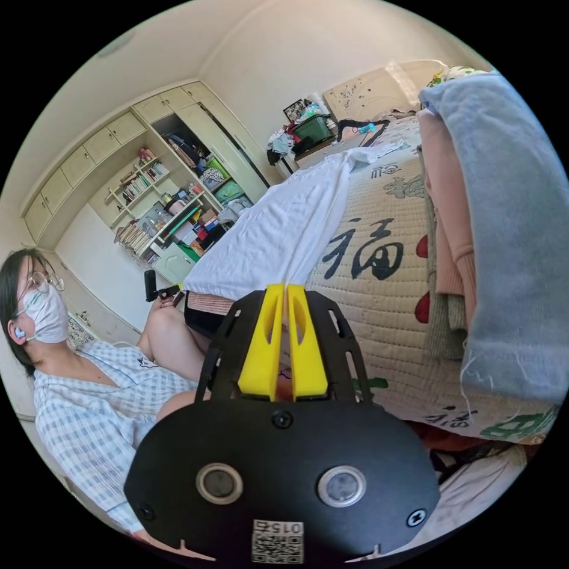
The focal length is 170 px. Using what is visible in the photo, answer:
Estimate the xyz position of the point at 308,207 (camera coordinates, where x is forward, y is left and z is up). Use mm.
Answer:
(362, -54, 176)

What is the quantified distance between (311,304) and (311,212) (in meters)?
0.289

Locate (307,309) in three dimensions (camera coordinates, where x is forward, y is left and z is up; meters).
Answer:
(0.095, -0.013, -0.014)

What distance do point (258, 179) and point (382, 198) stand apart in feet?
10.522

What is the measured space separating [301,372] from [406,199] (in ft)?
0.947

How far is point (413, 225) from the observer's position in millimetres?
170

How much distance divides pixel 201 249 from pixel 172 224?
0.669m

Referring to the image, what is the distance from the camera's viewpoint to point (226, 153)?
92.06 inches

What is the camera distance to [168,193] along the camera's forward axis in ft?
7.372

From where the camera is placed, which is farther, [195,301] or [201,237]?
[201,237]

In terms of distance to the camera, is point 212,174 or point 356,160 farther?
point 212,174

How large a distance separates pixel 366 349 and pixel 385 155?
0.543 m

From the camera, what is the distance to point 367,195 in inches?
10.89

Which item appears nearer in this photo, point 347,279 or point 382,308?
point 382,308

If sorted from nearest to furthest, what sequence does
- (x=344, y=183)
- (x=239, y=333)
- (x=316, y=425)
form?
(x=316, y=425) → (x=239, y=333) → (x=344, y=183)

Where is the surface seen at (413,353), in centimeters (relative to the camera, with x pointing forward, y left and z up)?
(12.1, -11.9, -6.3)

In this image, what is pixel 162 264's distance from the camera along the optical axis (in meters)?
2.051

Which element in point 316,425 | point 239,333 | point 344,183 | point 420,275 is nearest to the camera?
point 316,425

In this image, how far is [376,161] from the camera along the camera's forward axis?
0.370m

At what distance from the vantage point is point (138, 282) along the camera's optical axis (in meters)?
2.296

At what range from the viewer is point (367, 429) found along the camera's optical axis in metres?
0.038

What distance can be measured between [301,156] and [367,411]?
265.1 centimetres

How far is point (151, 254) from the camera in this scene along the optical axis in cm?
203.9
